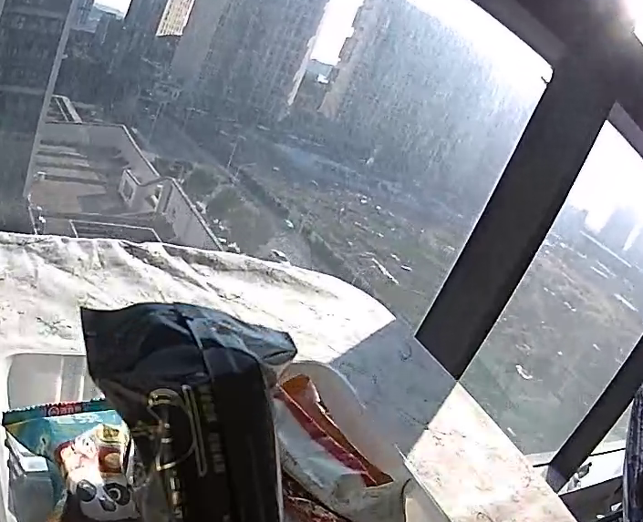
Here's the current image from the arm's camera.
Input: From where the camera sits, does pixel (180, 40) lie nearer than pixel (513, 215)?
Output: yes
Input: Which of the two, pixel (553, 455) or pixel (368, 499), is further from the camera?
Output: pixel (553, 455)
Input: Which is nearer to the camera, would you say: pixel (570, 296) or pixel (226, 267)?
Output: pixel (226, 267)
